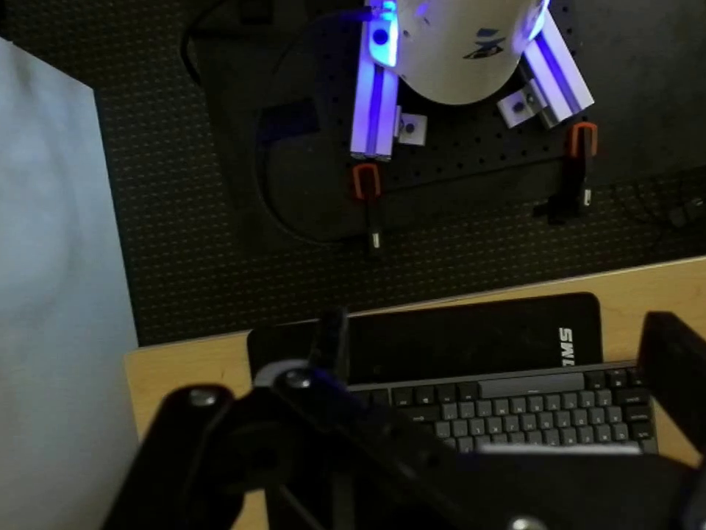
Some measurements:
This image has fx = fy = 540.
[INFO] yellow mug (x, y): Not in frame
[INFO] keyboard position in the image: (529, 412)
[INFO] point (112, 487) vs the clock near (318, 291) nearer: No clock visible
